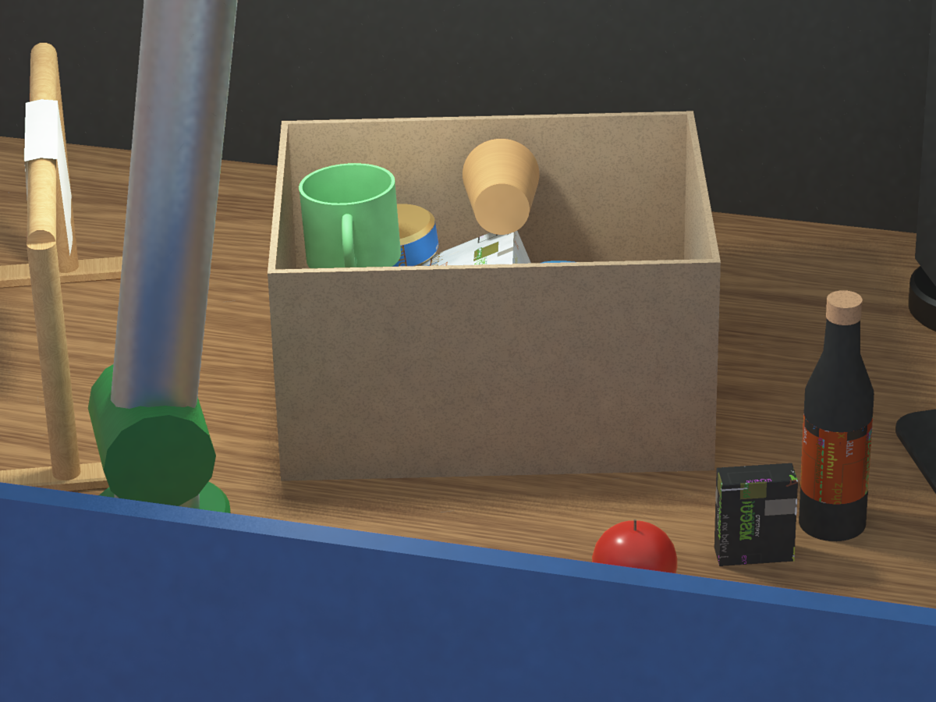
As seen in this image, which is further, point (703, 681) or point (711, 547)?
point (711, 547)

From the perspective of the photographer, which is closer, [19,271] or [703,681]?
[703,681]

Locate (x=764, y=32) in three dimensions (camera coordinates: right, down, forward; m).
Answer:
(0.305, -0.328, 2.963)

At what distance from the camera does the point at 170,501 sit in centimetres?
249.5

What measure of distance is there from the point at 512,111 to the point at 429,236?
0.371 meters

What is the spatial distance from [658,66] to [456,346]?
0.561 m

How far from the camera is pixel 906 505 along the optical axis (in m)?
2.603

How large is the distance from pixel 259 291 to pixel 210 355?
13.2 cm

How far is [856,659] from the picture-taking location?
2.013m

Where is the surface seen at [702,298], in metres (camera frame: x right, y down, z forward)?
(0.208, -0.047, 2.562)

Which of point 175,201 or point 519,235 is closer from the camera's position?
point 175,201

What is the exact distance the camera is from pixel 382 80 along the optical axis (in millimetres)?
3108

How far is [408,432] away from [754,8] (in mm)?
637

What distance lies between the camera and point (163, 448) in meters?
2.466

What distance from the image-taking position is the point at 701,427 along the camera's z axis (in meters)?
2.632

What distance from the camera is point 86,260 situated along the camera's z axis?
299.8cm

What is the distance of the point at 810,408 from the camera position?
250.2 centimetres
